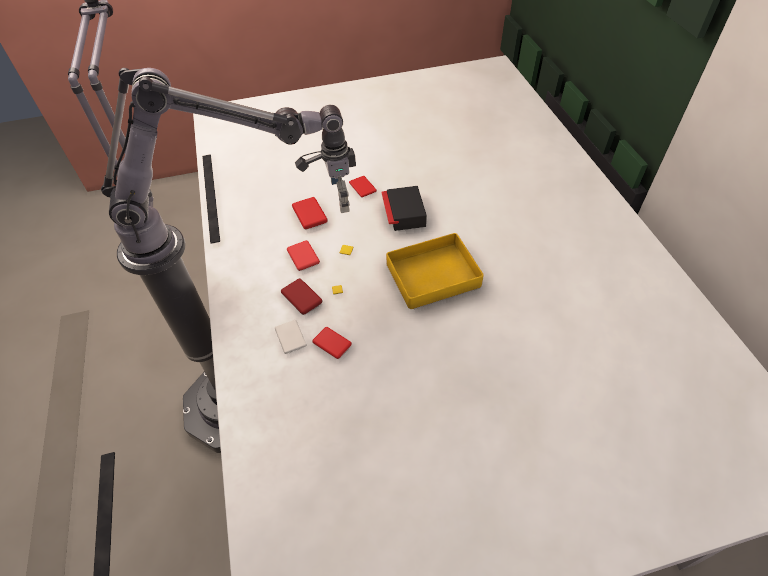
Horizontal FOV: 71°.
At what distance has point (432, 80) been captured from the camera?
2175 mm

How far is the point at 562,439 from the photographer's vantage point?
121.6 centimetres

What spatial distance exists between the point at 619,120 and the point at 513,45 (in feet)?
2.875

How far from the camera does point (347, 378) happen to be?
1.328m

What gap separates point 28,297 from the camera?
2.474 m

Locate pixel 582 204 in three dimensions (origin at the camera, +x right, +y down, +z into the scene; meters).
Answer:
(0.622, -0.262, 1.698)

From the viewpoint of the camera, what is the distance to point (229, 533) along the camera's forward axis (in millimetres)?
1107

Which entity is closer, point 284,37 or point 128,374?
point 128,374

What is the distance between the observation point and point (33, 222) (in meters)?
2.788

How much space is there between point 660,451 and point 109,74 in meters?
2.655

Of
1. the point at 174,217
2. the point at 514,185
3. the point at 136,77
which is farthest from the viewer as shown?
the point at 174,217

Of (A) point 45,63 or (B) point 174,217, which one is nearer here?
(A) point 45,63

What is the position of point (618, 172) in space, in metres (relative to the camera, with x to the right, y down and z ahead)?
(0.919, -0.453, 2.125)

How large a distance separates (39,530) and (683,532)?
1.939m

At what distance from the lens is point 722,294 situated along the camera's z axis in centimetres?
177.4

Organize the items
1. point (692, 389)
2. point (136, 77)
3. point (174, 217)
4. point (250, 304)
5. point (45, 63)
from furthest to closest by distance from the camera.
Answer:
point (174, 217) → point (45, 63) → point (250, 304) → point (692, 389) → point (136, 77)

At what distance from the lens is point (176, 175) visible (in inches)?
117.99

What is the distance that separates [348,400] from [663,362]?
2.554ft

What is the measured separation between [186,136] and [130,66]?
42.9 cm

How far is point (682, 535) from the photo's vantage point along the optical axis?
1.084 meters

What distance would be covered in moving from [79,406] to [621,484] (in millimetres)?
1949

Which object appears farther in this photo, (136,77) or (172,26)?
(172,26)

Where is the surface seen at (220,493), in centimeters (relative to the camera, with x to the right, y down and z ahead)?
(-57.1, 71.8, 189.3)
